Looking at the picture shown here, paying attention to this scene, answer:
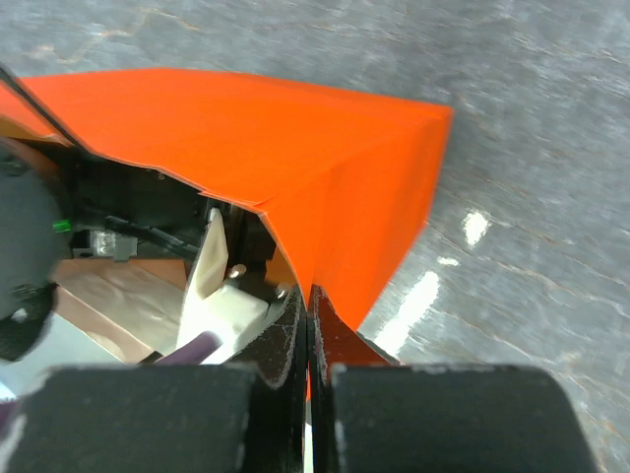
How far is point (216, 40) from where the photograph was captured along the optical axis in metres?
0.422

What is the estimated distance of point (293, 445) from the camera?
0.065 metres

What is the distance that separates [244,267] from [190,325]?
0.034 meters

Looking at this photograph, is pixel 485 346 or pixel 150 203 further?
pixel 485 346

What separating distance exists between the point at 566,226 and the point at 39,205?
0.383 m

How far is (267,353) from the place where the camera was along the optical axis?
8.1 centimetres

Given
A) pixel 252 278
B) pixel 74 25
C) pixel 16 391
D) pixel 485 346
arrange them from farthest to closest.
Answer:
1. pixel 16 391
2. pixel 74 25
3. pixel 485 346
4. pixel 252 278

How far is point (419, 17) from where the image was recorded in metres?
0.350

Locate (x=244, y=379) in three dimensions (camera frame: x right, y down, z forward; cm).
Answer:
(-0.6, 1.3, 3.5)

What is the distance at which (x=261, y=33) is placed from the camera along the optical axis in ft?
1.323

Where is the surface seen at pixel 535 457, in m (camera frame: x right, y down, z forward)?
(0.017, 0.017, 0.029)

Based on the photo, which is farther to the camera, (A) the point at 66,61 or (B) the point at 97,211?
(A) the point at 66,61

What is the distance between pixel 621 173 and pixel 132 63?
52.2 centimetres

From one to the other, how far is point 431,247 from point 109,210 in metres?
0.299

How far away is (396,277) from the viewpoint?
401 mm

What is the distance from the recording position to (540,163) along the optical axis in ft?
1.112

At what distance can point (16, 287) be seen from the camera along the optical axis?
110 mm

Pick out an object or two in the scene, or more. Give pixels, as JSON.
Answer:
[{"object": "orange bag", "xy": [295, 148]}]
